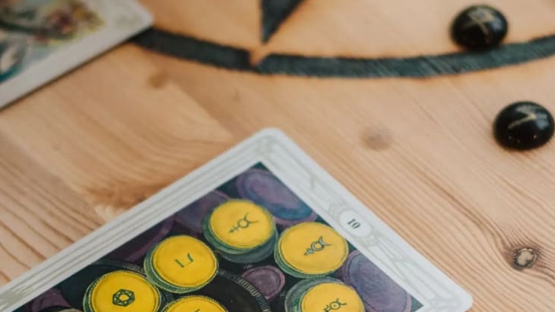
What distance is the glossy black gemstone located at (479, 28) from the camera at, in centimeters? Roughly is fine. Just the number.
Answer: 47
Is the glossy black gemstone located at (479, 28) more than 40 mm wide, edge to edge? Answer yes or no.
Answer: no
